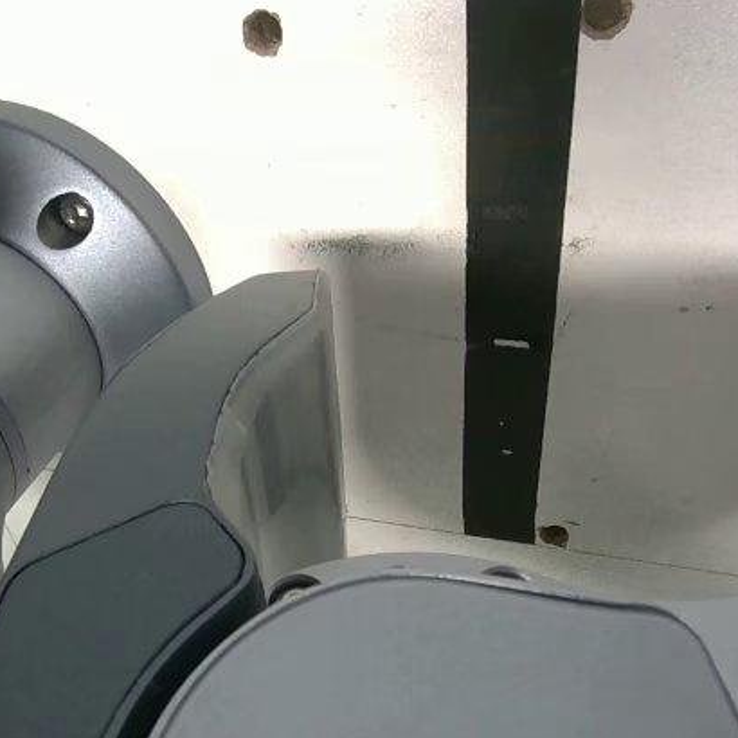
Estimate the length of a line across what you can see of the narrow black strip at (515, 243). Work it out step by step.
True span ≈ 1.9 cm
Opposite edges: (468, 239), (560, 247)
Span in pixels = √((560 − 468)² + (247 − 239)²) = 92 px
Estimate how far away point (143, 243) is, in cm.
16.4
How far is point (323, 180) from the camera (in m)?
0.15
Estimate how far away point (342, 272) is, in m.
0.17
